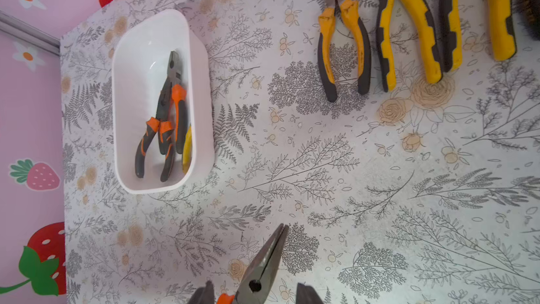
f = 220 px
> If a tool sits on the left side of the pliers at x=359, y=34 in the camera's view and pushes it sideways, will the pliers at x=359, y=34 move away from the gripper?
yes
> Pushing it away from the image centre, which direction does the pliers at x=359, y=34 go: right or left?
right
